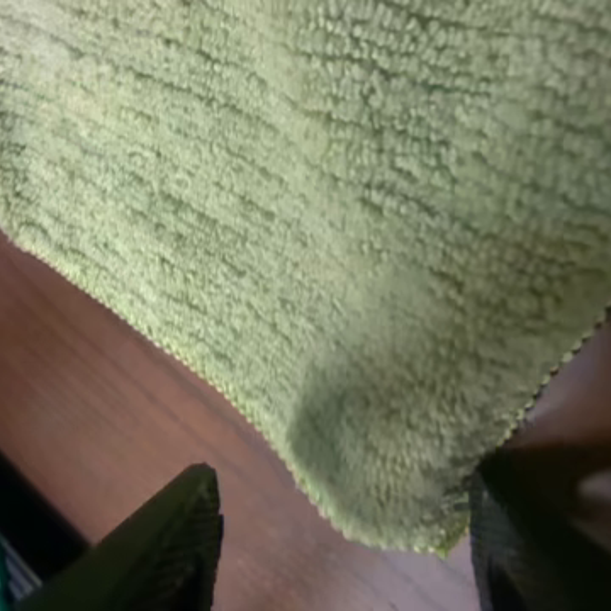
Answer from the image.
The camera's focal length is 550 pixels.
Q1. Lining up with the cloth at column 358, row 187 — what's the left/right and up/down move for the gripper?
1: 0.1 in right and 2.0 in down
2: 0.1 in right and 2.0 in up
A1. 2

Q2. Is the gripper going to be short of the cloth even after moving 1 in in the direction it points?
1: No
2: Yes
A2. 1

